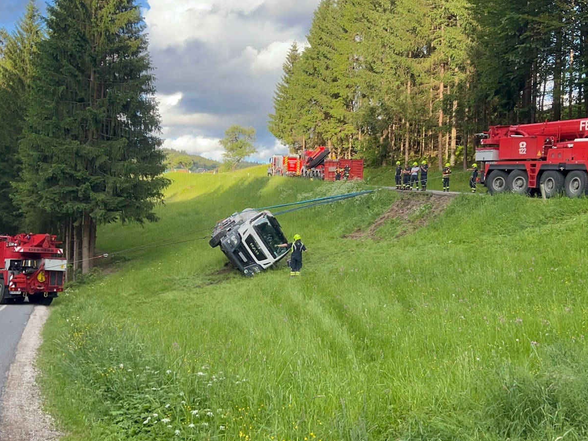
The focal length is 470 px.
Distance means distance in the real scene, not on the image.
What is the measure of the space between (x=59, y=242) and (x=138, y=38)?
11449mm

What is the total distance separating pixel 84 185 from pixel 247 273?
10.7m

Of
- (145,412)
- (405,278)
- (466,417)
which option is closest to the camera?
(466,417)

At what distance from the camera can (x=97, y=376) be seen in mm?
6422

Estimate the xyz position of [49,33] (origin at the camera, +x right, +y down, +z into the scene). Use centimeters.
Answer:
(-1229, -945, 2449)

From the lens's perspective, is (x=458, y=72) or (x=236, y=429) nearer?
(x=236, y=429)

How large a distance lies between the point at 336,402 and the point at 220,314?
6.50 metres

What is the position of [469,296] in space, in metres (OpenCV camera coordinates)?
(3.48, 1.50, 9.22)

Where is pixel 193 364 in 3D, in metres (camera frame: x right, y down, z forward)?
(-1.33, 1.91, 6.35)

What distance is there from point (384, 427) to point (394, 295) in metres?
6.04

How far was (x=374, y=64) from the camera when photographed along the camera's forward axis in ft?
126

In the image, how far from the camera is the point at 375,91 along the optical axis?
37.5 meters

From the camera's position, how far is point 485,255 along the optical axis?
12456 mm

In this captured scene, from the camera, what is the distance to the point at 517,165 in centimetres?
1854

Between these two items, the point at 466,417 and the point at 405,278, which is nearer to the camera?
the point at 466,417

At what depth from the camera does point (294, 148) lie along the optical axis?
63653 mm

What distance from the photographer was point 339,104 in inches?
1757

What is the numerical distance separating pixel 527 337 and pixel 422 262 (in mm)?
7144

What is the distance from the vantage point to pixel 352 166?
34353 millimetres

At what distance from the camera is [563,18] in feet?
75.6

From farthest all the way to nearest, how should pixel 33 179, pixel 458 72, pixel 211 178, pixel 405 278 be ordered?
pixel 211 178 > pixel 458 72 > pixel 33 179 > pixel 405 278

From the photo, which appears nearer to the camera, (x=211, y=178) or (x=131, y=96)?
(x=131, y=96)

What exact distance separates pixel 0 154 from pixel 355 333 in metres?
32.2
